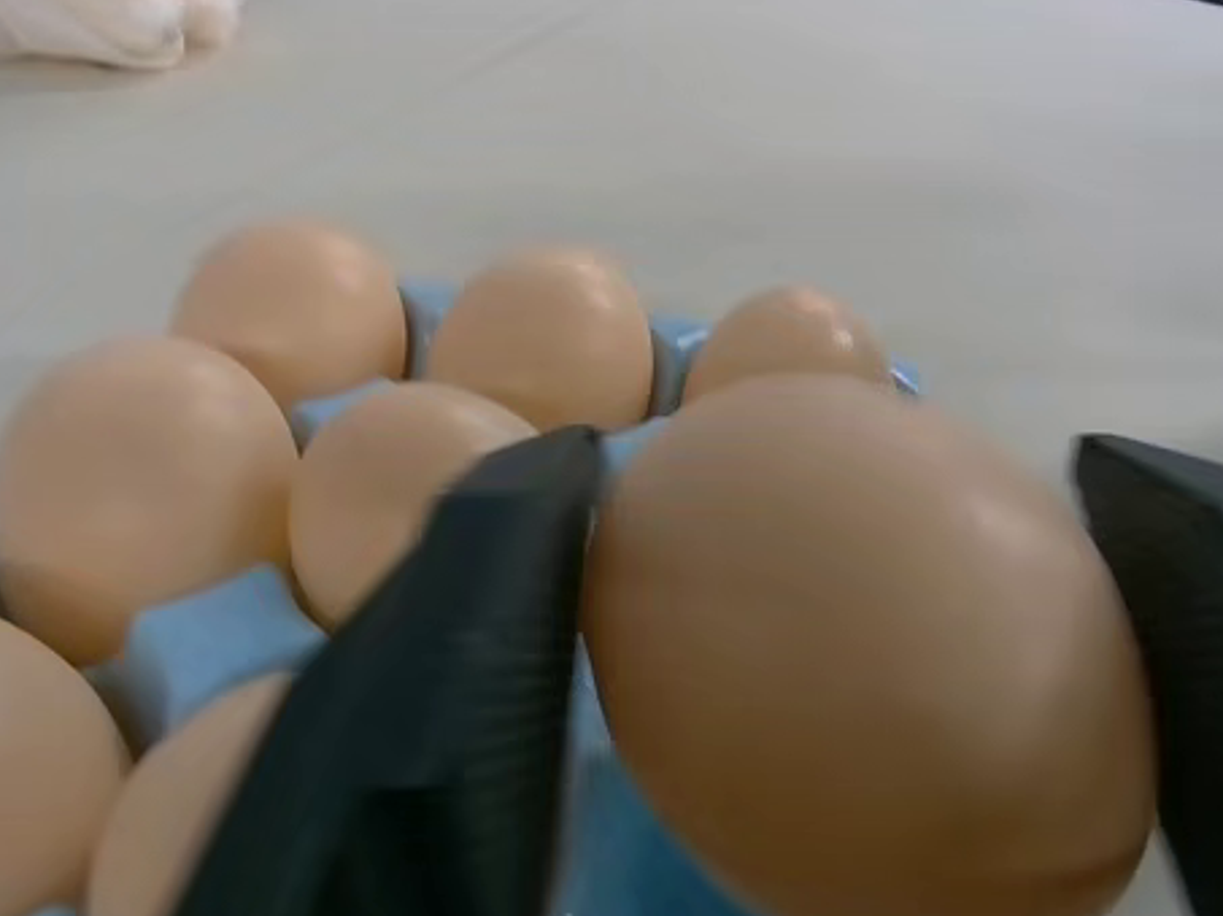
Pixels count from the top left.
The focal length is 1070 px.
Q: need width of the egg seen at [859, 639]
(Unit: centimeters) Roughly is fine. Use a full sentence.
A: The egg seen at [859, 639] measures 5 centimeters across.
